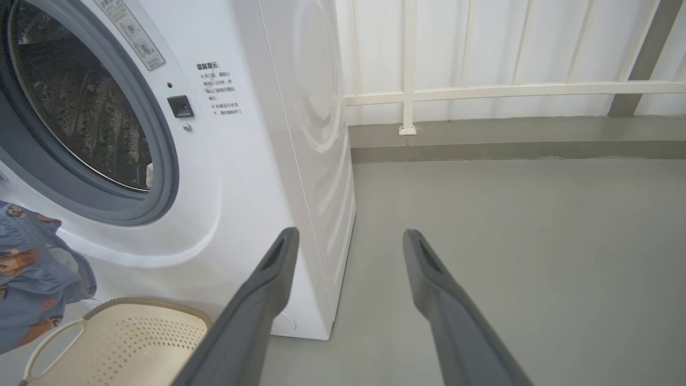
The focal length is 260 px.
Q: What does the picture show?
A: Two dark gripper fingers point over a grey floor, with a white front-loading washing machine, a pale laundry basket and some blue patterned fabric on the left, and a white railing at the back.
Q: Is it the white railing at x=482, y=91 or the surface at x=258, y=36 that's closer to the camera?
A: The surface at x=258, y=36.
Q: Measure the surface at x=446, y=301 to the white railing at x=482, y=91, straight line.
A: 108.6 centimeters.
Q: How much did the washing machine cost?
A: Can't tell from the photo.
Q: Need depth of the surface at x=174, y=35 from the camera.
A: 21.3 centimeters.
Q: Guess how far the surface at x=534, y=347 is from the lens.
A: 43.4 centimeters.
